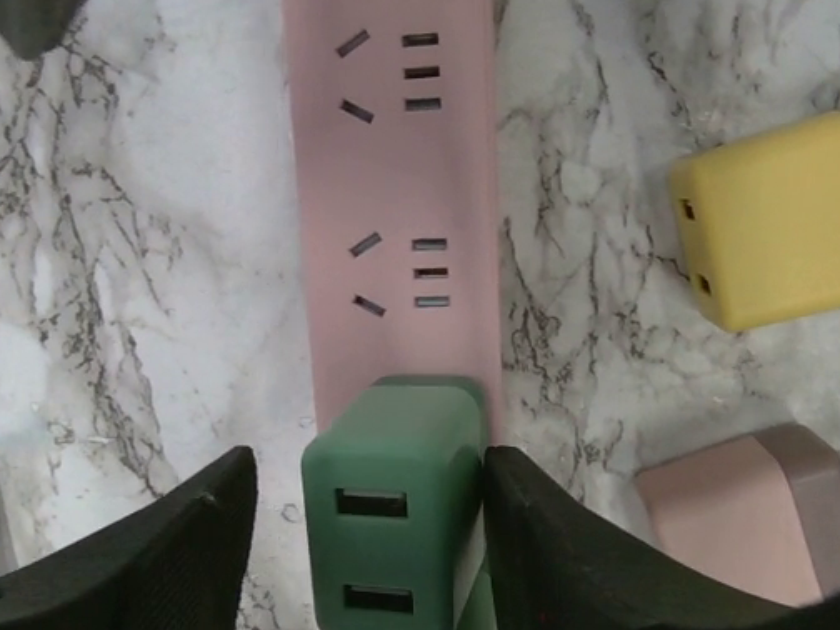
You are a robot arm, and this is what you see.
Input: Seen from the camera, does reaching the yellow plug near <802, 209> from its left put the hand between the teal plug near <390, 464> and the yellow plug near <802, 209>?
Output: yes
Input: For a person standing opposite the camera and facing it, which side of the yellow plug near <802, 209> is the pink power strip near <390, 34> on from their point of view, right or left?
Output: right
